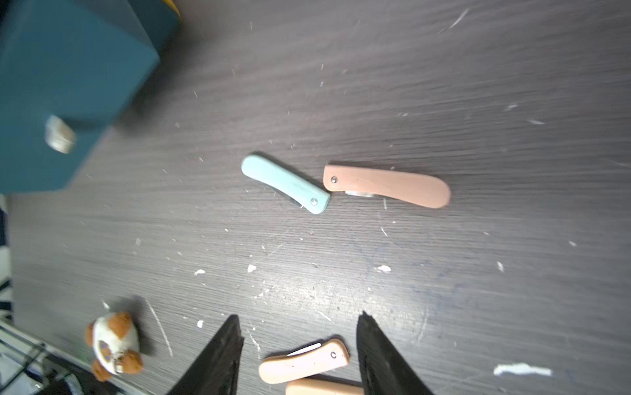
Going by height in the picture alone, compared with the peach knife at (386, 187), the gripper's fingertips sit lower.
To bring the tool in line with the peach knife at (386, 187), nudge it right.
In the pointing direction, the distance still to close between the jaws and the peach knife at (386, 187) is 10 centimetres.
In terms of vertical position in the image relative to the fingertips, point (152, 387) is further down.
